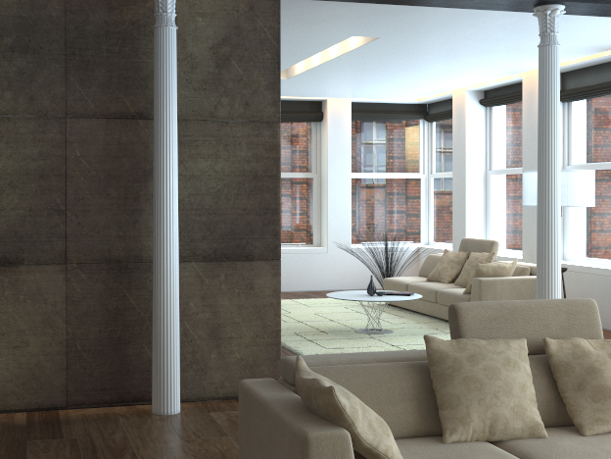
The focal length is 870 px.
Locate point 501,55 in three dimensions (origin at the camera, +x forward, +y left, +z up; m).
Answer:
(9.58, -2.12, 1.89)

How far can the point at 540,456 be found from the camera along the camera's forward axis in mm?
3677

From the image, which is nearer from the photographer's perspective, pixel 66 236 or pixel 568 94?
pixel 66 236

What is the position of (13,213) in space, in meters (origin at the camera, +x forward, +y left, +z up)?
(5.74, 1.97, 0.11)

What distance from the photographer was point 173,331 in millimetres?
5811

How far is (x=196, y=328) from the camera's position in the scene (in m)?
6.17

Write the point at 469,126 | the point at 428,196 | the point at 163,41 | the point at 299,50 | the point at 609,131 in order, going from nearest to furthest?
the point at 163,41, the point at 299,50, the point at 609,131, the point at 469,126, the point at 428,196

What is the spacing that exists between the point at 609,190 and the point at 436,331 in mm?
2719

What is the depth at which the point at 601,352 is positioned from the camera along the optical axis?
13.9 feet

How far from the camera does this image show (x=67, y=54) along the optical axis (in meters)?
5.81

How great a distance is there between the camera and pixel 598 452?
12.3 feet

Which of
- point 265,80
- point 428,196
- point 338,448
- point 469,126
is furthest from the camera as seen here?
point 428,196

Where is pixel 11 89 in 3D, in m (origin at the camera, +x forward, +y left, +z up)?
(5.70, 1.98, 0.94)

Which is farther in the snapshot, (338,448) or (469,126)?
(469,126)

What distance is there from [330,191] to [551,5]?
7.28 meters

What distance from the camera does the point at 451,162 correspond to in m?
13.9

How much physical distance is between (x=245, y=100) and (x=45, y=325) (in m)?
2.11

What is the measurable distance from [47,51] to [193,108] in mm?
1074

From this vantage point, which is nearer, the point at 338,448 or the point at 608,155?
the point at 338,448

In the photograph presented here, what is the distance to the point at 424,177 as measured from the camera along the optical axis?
1453 centimetres

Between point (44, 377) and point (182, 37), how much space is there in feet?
8.34

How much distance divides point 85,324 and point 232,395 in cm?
118

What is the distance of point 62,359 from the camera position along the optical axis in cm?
587
